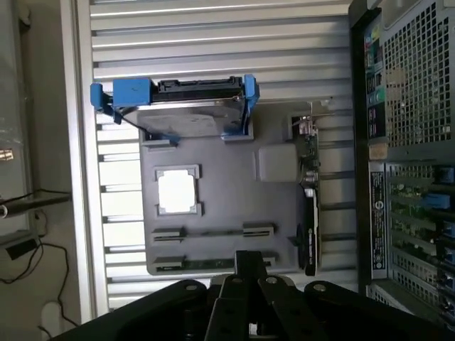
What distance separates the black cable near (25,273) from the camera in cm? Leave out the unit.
122.1

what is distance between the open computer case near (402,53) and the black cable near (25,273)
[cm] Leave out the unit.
153.2

